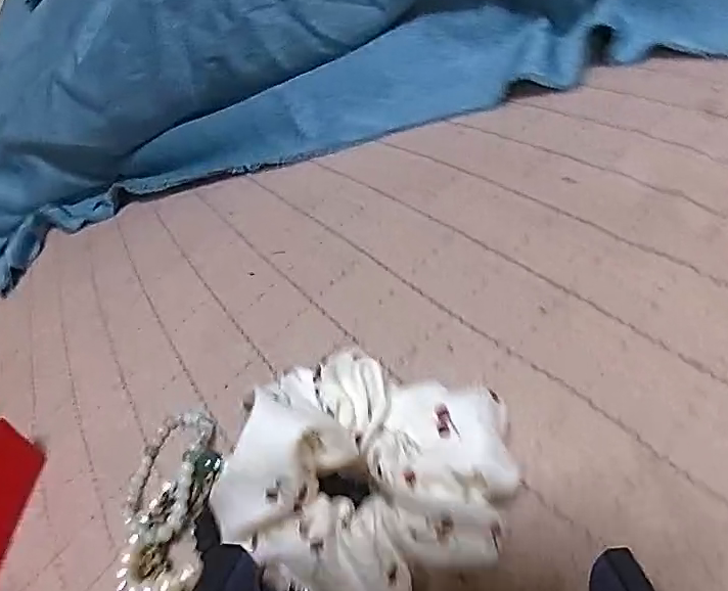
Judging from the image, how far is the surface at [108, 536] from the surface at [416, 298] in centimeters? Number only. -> 16.8
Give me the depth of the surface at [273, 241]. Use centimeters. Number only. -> 35.1
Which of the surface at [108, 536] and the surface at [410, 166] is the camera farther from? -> surface at [410, 166]
